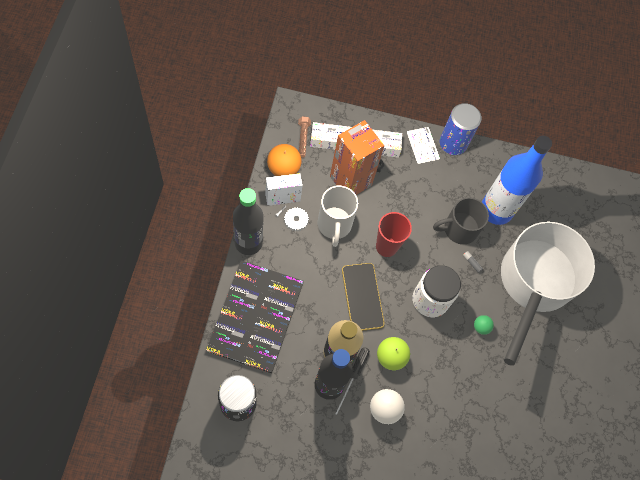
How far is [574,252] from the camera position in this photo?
1642mm

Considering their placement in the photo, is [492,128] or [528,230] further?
[492,128]

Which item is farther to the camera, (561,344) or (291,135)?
(291,135)

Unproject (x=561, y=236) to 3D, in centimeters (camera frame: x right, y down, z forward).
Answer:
(51.5, -0.7, 163.9)

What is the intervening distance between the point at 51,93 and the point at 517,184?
907 millimetres

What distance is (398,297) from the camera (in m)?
1.615

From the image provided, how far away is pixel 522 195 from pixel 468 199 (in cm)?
12.1

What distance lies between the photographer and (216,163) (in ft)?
8.236

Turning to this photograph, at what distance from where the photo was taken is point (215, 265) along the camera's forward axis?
2378 mm

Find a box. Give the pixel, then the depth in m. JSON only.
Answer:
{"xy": [356, 158], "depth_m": 1.522}

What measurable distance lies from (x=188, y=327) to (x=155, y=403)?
9.47 inches

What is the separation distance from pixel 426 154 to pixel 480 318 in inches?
15.94

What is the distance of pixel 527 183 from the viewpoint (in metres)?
1.517

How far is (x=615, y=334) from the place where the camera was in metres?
1.622

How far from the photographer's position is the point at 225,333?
1.542m

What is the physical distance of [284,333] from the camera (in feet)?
5.089

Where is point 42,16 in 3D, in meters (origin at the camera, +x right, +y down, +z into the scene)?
(-0.965, -0.777, 2.671)

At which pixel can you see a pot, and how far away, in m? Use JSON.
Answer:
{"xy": [546, 271], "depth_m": 1.659}

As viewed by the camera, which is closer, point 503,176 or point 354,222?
point 503,176
